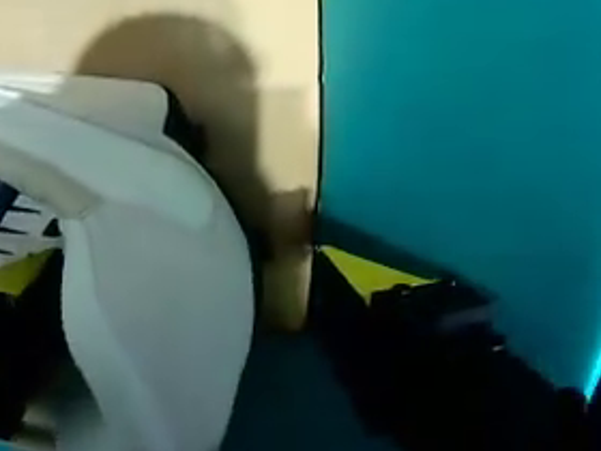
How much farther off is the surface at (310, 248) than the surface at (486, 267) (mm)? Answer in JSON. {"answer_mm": 92}
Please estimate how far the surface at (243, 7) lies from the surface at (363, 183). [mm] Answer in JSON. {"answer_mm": 79}
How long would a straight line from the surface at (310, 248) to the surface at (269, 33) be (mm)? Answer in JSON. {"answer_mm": 90}
